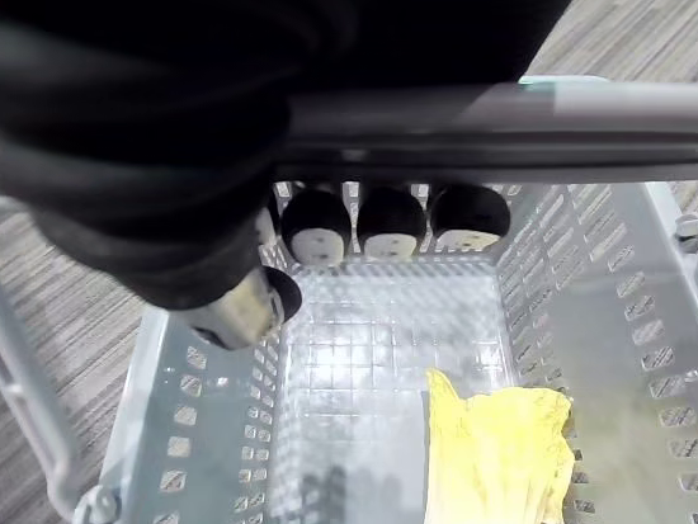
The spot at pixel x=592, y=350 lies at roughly 25 centimetres from the camera.
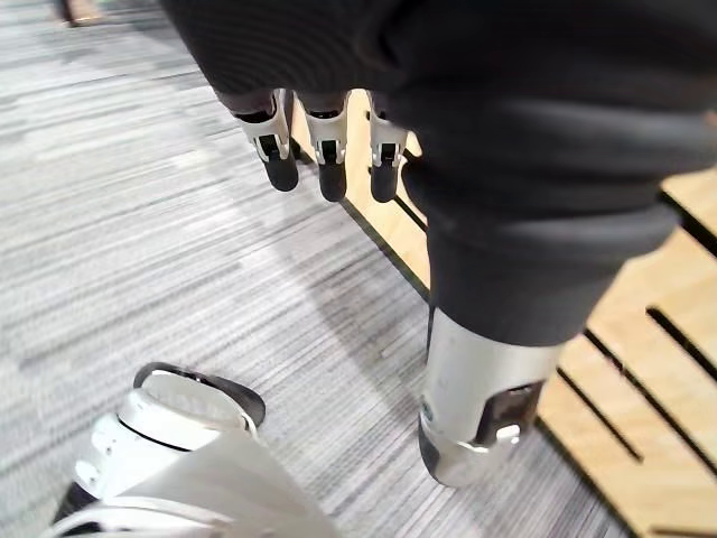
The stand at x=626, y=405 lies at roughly 48 centimetres from the camera.
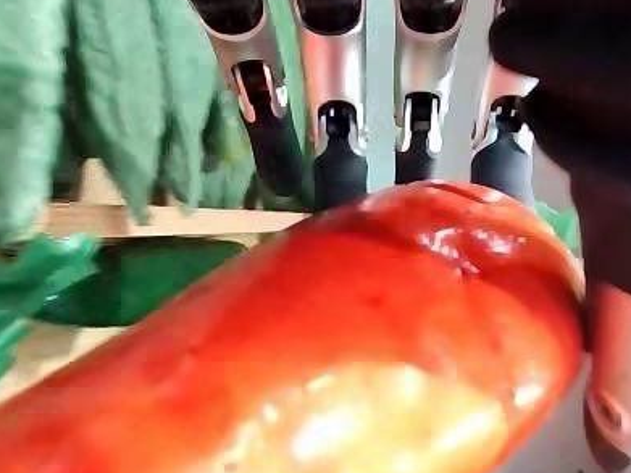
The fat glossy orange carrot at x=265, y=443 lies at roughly 6 centimetres from the camera.
